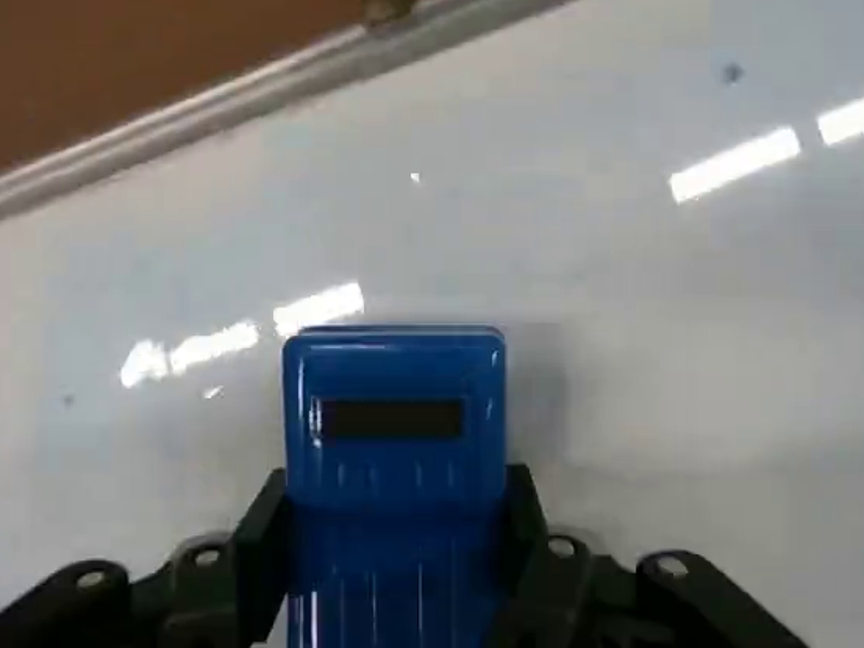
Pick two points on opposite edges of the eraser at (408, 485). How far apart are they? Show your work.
Physical span ≈ 4.7 cm
Edge pixels: (288, 485), (505, 485)
Span in the image = 505 − 288 = 217 px
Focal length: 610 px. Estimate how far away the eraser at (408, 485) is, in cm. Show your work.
Depth = focal length × physical span / span in the image = 610 × 4.7 / 217 = 13.2 cm
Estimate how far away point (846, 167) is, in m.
0.15
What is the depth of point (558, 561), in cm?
10.2
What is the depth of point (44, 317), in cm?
20.2
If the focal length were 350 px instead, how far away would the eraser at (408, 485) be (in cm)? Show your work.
Depth = focal length × physical span / span in the image = 350 × 4.7 / 217 = 7.6 cm
